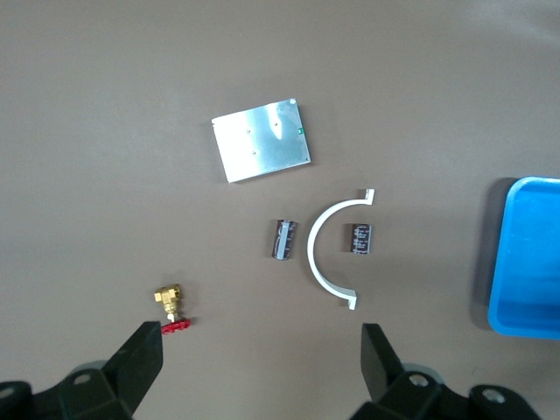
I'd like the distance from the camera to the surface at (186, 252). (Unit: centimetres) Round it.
Approx. 57 cm.
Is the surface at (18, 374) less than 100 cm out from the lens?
Yes.
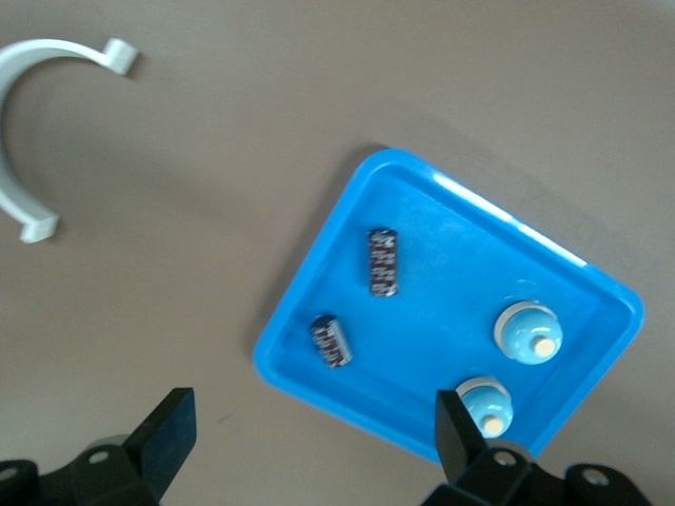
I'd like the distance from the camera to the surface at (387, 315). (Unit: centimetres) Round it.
Approx. 43 cm.
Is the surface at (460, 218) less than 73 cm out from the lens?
Yes.
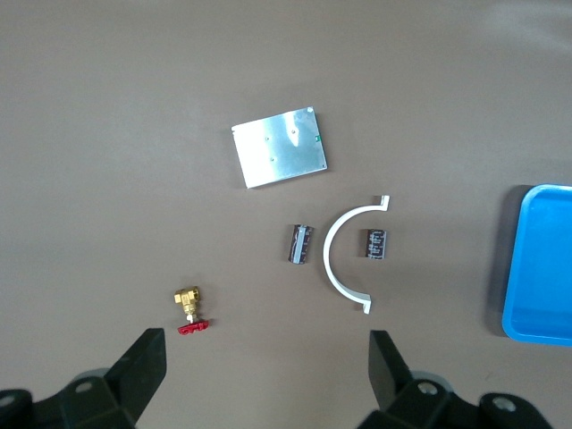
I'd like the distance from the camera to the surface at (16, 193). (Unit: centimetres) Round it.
Approx. 59 cm.
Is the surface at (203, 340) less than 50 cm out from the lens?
No.
